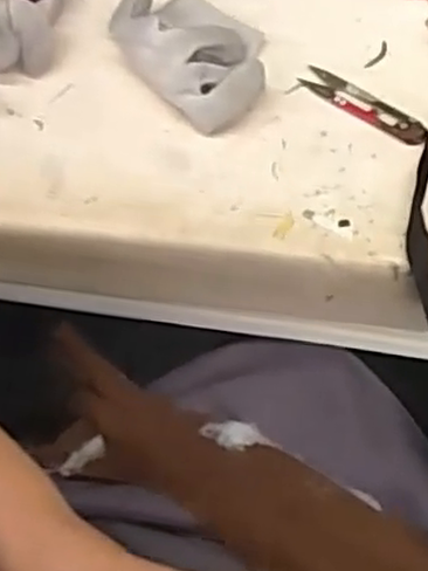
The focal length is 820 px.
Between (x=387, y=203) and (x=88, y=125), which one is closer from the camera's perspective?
(x=387, y=203)

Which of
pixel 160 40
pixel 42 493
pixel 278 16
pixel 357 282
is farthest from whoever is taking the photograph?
pixel 278 16

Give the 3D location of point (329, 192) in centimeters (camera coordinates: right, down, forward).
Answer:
(7.2, -5.8, 50.8)

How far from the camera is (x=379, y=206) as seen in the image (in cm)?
49.5

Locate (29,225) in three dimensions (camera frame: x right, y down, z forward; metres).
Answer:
(-0.115, -0.039, 0.524)

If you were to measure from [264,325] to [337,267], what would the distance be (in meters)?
0.108

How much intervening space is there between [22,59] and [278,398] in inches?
11.98

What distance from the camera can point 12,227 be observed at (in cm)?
52.7

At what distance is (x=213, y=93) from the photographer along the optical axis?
545mm

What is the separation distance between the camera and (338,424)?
54.6cm

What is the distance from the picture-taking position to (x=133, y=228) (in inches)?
20.13

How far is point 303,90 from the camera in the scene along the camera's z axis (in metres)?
0.562

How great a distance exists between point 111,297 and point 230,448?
14.3cm

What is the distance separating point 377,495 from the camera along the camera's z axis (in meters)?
0.546

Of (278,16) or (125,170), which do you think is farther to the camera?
(278,16)

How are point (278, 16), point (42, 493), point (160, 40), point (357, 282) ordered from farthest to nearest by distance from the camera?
point (278, 16)
point (160, 40)
point (357, 282)
point (42, 493)

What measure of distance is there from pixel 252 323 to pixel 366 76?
0.637ft

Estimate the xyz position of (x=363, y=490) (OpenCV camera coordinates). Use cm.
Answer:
(9.7, 13.1, 54.4)

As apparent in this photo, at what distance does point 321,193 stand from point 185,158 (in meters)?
0.096

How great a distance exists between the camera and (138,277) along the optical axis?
551mm

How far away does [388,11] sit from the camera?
605 mm

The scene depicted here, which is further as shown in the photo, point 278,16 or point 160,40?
point 278,16

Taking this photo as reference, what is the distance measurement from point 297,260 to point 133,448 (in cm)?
16.0
